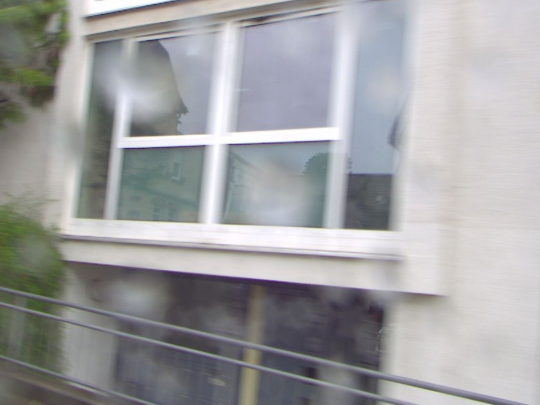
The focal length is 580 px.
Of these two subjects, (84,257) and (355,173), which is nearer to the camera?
(355,173)

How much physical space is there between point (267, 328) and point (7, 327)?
3000 millimetres

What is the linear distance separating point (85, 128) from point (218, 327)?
3518 millimetres

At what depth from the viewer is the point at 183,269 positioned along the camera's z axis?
6351 mm

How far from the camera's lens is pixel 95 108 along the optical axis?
7.68 meters

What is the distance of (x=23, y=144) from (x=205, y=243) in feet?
11.1

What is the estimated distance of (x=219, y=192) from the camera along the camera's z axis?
6472 millimetres

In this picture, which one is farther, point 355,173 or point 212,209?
point 212,209

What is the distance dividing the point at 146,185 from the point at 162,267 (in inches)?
39.6

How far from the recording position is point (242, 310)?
347 inches

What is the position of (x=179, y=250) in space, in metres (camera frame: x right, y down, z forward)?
(-1.02, 0.51, 6.44)

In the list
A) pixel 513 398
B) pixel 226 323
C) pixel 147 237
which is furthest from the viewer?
pixel 226 323

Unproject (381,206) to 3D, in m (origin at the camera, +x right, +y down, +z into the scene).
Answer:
(1.06, 0.05, 5.66)

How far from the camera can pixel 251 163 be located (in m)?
6.33

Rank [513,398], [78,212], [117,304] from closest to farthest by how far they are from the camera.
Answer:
[513,398] → [78,212] → [117,304]

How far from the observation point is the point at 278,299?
23.2 feet

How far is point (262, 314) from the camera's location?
23.5 ft

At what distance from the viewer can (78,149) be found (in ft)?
24.6

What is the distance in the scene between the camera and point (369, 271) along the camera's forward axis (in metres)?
5.46

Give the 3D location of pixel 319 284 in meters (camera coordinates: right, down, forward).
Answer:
(0.47, 0.77, 5.64)

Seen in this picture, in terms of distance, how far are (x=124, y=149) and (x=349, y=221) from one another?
302cm

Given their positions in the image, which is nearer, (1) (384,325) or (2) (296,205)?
(2) (296,205)

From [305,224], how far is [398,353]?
1.50 metres
